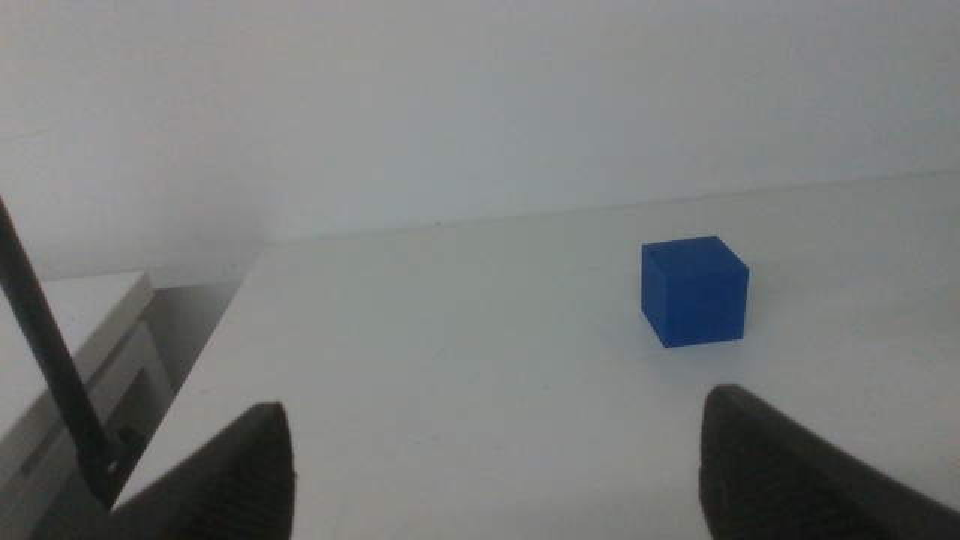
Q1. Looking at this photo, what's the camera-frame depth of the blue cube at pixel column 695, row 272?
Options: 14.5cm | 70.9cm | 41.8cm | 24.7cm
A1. 41.8cm

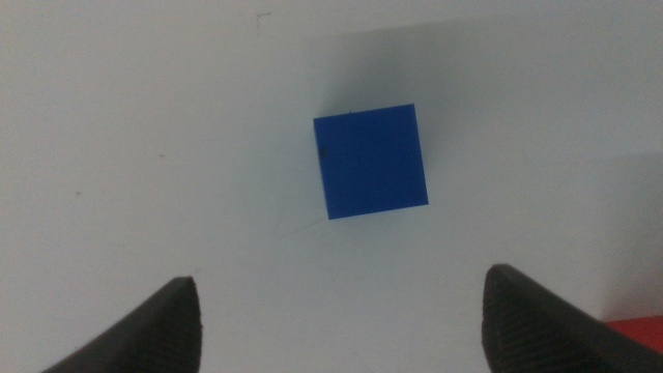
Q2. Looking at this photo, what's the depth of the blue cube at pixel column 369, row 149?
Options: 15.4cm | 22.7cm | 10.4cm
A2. 22.7cm

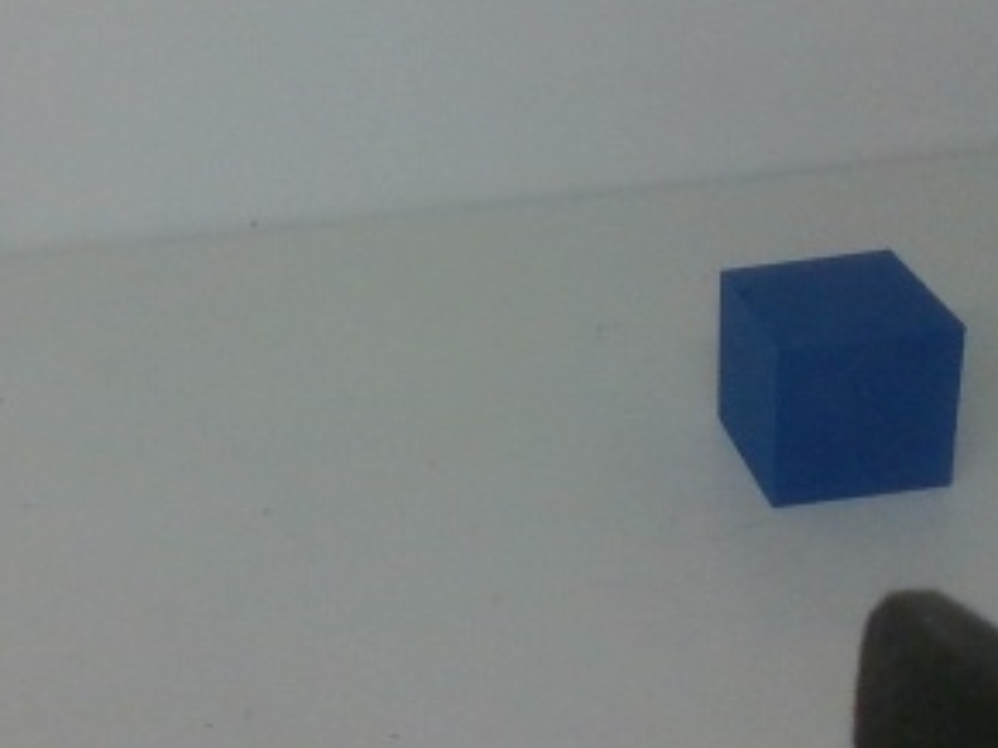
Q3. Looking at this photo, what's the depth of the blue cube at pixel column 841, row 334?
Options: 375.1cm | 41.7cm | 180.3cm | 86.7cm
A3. 41.7cm

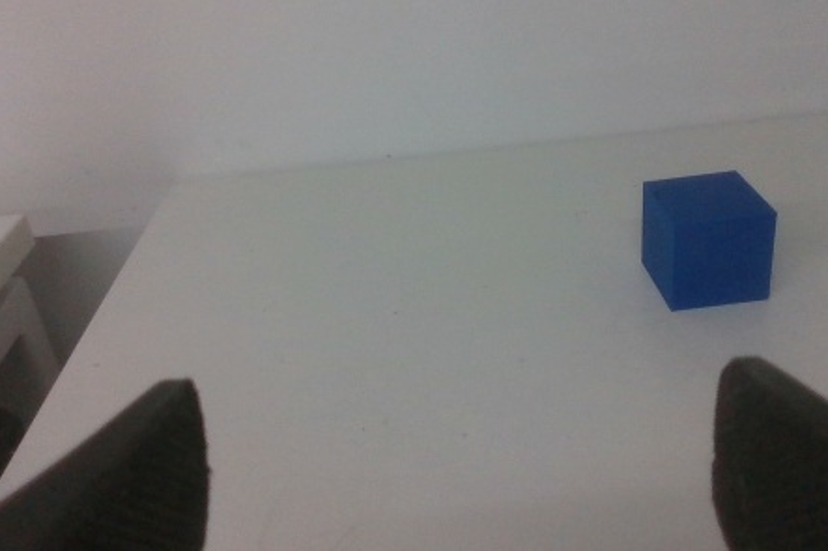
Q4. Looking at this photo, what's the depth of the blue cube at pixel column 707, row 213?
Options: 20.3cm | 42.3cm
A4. 42.3cm

